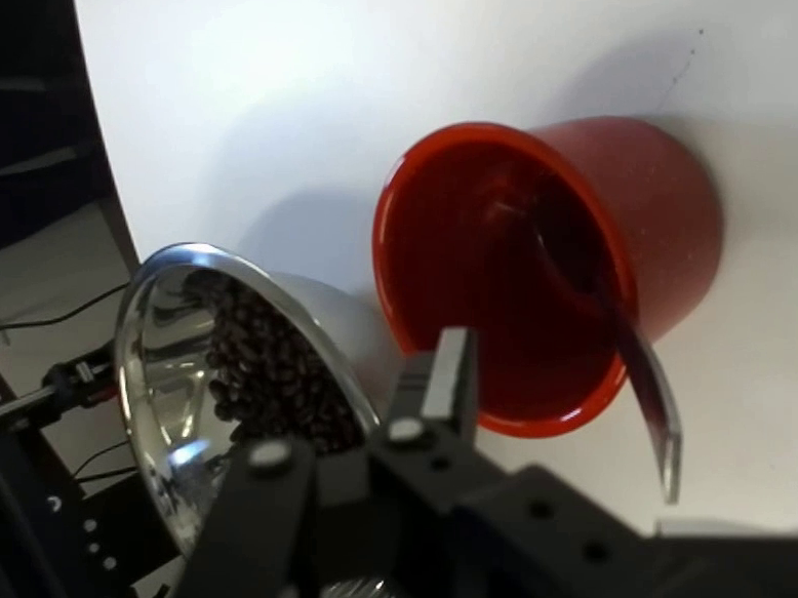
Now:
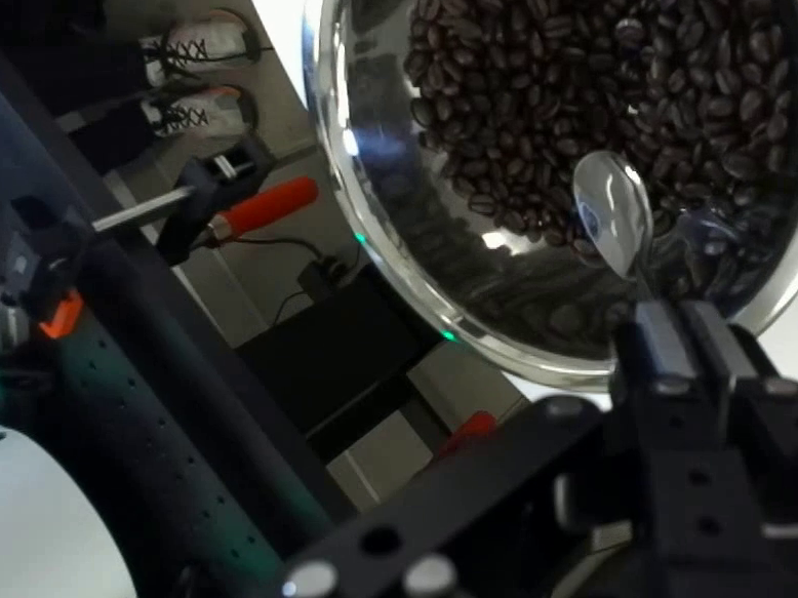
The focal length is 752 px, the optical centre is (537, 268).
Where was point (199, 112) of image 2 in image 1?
hidden
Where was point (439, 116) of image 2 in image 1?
[230, 398]
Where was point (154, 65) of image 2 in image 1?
hidden
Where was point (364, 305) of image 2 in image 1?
hidden
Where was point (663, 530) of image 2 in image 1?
on the gripper
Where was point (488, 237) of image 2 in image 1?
hidden
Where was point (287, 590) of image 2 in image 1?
on the gripper
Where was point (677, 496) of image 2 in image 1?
on the gripper
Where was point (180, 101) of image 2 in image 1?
hidden
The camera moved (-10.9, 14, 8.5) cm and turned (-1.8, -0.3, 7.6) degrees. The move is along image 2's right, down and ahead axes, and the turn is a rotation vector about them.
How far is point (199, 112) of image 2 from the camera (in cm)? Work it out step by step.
In image 1: hidden, so can't triangulate
Depth ≈ 159.7 cm
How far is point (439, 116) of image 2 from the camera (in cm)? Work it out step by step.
In image 1: (230, 398)
Lens distortion: small
Without the rotation = (230, 398) rotated by (1.8, 0.3, -7.6) degrees = (254, 412)
Parallax in y = 412 - 116 = 296 px
Pixels from centre = 412 - 268 = 144 px
Depth = (focal length · move down - pixels from centre · move ahead) / parallax = (752 · 14 - 144 · 8.5) / 296 = (10528 - 1224) / 296 = 9304 / 296 = 31.4 cm
